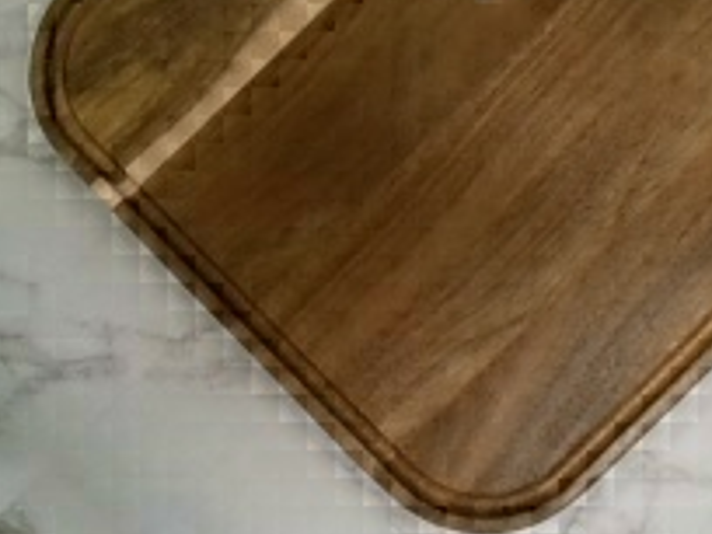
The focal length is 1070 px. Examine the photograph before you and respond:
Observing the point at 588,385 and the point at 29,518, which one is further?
the point at 29,518

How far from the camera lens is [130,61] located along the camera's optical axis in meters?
0.478

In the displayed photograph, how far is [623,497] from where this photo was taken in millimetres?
444

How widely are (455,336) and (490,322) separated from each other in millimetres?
16

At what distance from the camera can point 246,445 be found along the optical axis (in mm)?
466

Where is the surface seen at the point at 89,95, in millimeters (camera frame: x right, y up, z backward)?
(-115, 74, -479)

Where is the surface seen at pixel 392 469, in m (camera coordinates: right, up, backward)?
(0.015, -0.083, -0.442)

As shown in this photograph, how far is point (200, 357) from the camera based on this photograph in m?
0.472

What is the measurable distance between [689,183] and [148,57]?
238 millimetres

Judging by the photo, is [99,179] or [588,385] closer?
[588,385]

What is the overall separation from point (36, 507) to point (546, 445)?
219 millimetres

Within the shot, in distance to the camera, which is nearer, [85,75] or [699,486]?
[699,486]

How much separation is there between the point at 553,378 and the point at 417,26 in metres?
0.160

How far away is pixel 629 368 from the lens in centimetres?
43.2

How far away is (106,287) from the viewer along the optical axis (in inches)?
18.92

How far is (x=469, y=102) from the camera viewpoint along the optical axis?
0.452 meters

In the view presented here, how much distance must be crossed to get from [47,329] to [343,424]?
0.455 feet

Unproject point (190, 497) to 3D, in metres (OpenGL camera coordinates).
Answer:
(-0.070, -0.098, -0.467)

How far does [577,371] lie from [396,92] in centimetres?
14.0

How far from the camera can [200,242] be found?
0.463 meters

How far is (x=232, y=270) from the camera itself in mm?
460
